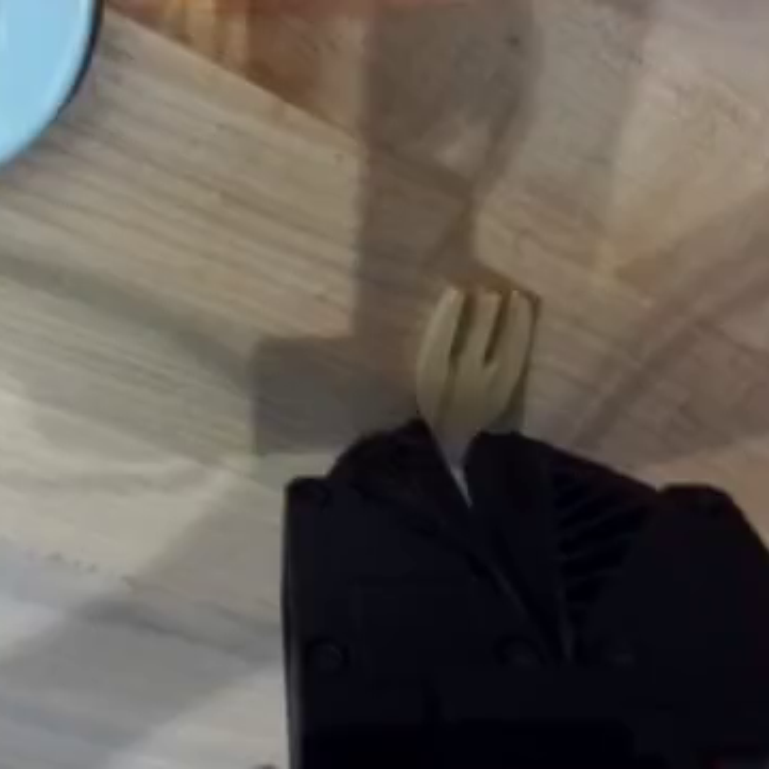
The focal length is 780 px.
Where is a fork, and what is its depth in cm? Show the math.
Location: (473, 368)
Opposite edges: (418, 361), (525, 382)
Size in the image = √((525 - 418)² + (382 - 361)²) = 109 px
Physical size ≈ 3.0 cm
Distance from the camera = focal length · physical size / size in the image = 780 · 3.0 / 109 = 21.5 cm
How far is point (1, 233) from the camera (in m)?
0.17
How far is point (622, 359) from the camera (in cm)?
20.1
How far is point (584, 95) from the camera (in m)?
0.17
